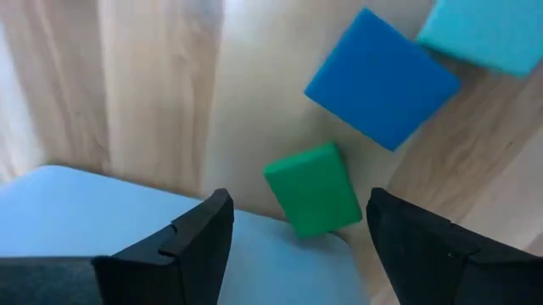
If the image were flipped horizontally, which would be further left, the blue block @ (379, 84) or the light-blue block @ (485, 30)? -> The light-blue block.
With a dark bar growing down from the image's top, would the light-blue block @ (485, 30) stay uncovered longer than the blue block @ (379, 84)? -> No.
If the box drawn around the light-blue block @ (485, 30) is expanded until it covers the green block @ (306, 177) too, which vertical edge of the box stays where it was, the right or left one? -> Right.
